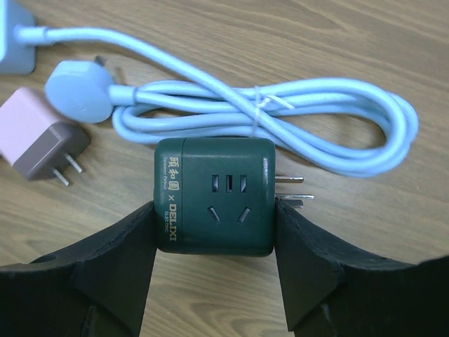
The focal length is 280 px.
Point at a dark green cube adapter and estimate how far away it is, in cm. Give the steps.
Location: (214, 182)
Opposite edges: (153, 195), (274, 197)
Apparent span = sqrt((274 - 153)**2 + (197 - 195)**2) = 121 px
Actual span ~ 5.7 cm
Distance = focal length * actual span / apparent span = 280 * 5.7 / 121 = 13.2 cm
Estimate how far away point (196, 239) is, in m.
0.129
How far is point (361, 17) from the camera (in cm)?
17.6
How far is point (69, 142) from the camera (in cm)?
16.7
